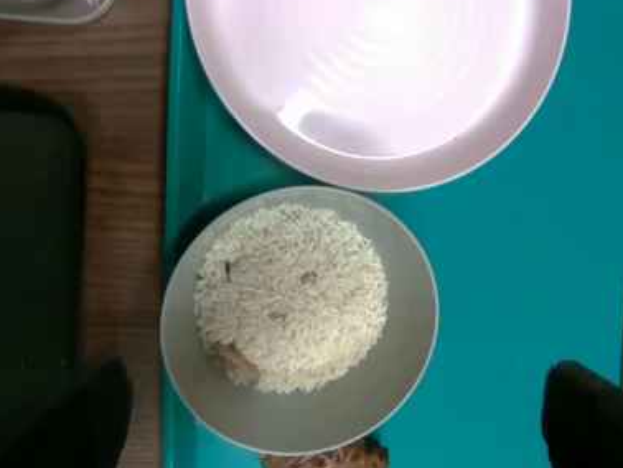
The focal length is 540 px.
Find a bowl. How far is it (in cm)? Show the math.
Pixel: (299, 422)
Edge pixels: (162, 320), (437, 320)
Span in pixels = 437 - 162 = 275 px
Actual span: about 12.1 cm
Distance = focal length * actual span / span in pixels = 540 * 12.1 / 275 = 23.8 cm
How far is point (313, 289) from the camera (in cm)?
25.7
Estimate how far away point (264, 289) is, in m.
0.253
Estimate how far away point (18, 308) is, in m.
0.246
